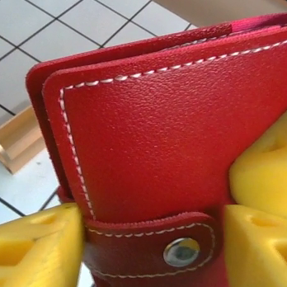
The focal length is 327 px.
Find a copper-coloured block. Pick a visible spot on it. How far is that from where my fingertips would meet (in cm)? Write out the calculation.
Where the fingertips would meet: pixel (154, 219), depth: about 9.4 cm
Copper-coloured block: pixel (15, 139), depth: about 41.2 cm
Ahead = object depth - fingertip depth = 41.2 - 9.4 = 31.8 cm
Right of the fingertips: about -17.1 cm
Down from the fingertips: about 1.5 cm
Distance = sqrt(ahead^2 + right^2 + down^2) = sqrt(31.8^2 + (-17.1)^2 + 1.5^2) = 36.1 cm
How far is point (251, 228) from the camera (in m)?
0.074
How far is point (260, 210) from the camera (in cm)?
9.2
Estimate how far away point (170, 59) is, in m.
0.071
